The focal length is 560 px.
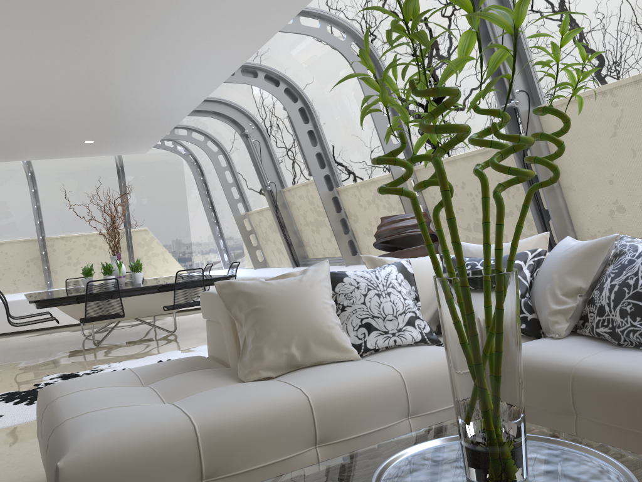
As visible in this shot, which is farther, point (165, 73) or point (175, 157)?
point (175, 157)

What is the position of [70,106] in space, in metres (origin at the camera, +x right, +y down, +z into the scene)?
(-2.84, -1.53, 6.31)

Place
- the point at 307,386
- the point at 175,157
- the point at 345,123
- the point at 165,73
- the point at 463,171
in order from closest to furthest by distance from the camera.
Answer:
the point at 307,386 → the point at 463,171 → the point at 165,73 → the point at 345,123 → the point at 175,157

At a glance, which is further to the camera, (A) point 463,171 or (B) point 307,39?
(B) point 307,39

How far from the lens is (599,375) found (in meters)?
2.13

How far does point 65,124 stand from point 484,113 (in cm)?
683

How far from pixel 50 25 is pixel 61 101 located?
2088 mm

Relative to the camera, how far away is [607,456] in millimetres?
1418

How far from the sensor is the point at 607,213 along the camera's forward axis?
13.6 feet

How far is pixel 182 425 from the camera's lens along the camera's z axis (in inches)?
77.9

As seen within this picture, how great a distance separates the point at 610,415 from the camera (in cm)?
207

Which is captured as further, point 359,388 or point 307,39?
point 307,39

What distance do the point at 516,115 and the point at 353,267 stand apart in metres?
3.16

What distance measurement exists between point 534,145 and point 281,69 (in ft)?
11.2

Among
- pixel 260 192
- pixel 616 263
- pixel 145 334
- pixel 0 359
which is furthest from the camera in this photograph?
pixel 260 192

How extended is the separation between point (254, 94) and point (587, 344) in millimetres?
5991

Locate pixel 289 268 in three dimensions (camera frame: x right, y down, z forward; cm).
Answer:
(-49, 43, 858)

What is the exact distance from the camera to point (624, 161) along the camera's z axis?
12.7ft

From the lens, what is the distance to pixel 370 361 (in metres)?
2.62

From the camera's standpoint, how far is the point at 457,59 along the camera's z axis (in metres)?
1.49

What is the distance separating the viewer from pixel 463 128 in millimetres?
1243

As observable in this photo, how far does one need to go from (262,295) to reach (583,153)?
2799 millimetres

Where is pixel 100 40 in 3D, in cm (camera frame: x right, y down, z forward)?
(-181, -165, 457)
